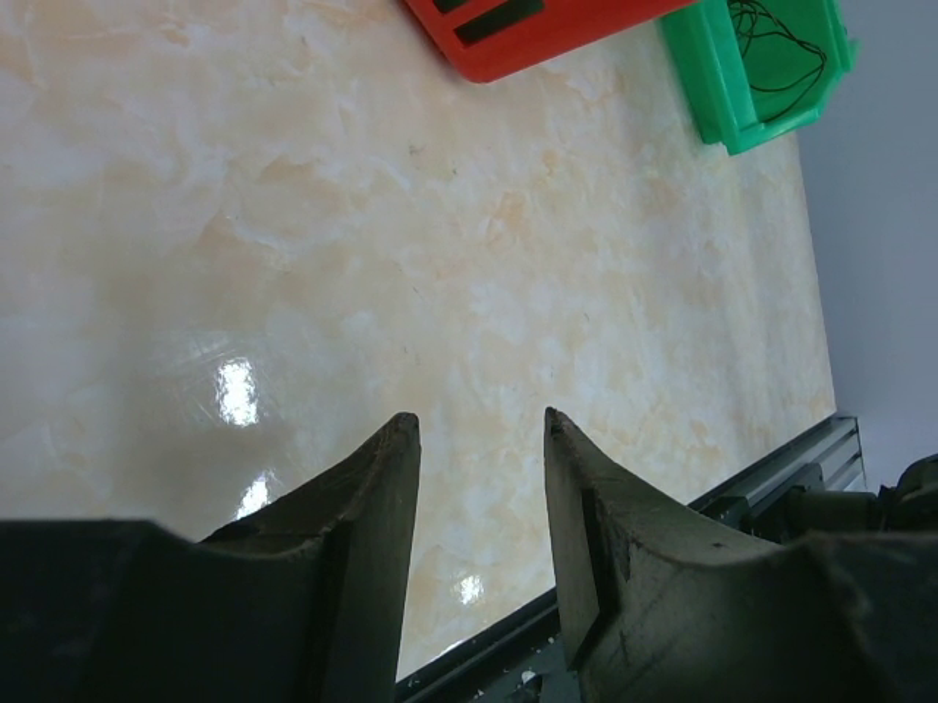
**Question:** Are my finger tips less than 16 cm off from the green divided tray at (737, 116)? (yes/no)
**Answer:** no

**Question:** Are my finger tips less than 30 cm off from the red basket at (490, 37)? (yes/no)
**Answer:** yes

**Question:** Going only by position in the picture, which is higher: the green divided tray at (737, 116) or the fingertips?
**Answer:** the green divided tray at (737, 116)

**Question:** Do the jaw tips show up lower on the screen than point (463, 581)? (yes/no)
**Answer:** no

